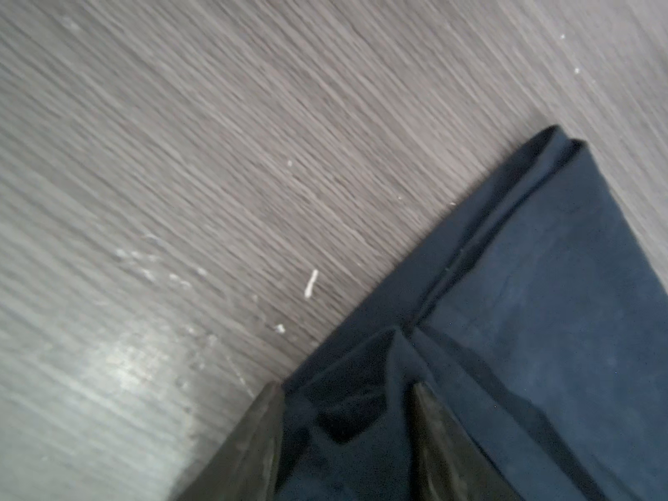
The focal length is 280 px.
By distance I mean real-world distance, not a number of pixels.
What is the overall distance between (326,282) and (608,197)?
12.5cm

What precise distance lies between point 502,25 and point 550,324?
116mm

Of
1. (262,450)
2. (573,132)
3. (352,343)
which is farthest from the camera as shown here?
(573,132)

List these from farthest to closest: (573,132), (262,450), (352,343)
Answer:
(573,132) > (352,343) > (262,450)

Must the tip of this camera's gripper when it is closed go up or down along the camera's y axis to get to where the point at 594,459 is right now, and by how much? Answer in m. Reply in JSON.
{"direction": "down", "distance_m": 0.036}

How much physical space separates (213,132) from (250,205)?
0.025m

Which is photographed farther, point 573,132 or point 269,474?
point 573,132

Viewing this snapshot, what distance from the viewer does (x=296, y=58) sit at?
95mm

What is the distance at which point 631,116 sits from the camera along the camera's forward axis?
129mm

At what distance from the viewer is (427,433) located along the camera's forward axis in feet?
0.244

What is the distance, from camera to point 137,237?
8.8cm

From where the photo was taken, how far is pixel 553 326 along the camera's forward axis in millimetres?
113

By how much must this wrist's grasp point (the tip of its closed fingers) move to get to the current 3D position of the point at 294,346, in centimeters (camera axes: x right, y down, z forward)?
(-1.4, -1.7, 0.6)

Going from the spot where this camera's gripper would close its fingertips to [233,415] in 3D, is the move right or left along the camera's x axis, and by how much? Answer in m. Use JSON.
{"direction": "left", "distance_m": 0.035}

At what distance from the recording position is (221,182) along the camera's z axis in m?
0.092

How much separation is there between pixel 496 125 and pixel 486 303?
0.222ft

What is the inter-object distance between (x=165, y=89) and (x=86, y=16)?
0.027 meters

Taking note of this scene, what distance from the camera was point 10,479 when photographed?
0.085 m

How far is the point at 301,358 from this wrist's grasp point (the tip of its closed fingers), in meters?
0.018

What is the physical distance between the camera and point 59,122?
8.2 centimetres

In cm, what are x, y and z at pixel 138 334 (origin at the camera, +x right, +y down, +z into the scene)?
(-6.2, 2.5, 9.0)

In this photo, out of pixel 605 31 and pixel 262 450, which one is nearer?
pixel 262 450

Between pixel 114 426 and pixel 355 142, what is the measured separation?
0.387ft

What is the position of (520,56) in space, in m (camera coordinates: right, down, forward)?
(0.078, -0.076, 0.114)

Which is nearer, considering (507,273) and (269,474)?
(269,474)

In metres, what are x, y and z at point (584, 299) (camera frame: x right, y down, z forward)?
(0.105, 0.019, 0.116)

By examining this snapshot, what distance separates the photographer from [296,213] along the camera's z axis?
0.323 ft
